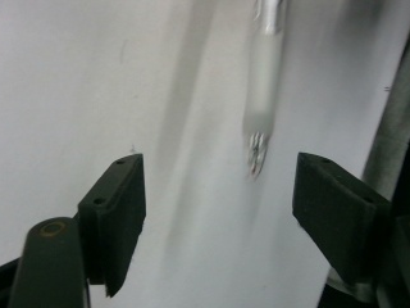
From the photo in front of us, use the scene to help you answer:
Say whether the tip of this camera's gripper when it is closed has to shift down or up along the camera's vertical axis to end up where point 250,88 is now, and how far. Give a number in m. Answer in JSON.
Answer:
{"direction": "up", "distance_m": 0.045}

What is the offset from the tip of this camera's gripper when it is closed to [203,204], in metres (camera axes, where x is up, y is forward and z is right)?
(-0.024, 0.052, -0.009)

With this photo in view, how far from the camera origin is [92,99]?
0.525ft

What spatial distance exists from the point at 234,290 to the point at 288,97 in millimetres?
120

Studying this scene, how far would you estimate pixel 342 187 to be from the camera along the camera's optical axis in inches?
3.09

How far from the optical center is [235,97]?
16.4cm

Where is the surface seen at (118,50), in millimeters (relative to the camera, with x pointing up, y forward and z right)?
(60, 160, -50)

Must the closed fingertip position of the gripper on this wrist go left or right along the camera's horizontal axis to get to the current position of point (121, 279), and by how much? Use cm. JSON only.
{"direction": "left", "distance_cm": 3.0}

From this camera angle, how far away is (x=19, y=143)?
15.9cm

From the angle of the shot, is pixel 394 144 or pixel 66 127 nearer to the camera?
pixel 66 127

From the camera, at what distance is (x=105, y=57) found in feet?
0.52

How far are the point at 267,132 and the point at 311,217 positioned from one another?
0.260 feet

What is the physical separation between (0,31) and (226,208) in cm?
16.7

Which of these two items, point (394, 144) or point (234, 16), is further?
point (394, 144)

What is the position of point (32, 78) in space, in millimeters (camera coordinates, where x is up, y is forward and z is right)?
(44, 158, -101)

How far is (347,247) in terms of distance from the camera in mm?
76

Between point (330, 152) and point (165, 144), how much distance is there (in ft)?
0.32

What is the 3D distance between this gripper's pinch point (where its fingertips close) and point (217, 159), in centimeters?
5.2

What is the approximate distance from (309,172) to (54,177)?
141 mm

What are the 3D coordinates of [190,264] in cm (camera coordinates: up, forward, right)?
(-6.6, 16.5, -0.9)

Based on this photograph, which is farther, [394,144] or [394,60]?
[394,144]

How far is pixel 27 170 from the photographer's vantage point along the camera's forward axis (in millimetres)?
160

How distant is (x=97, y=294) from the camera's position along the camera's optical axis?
162 mm

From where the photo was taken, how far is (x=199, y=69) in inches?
6.39
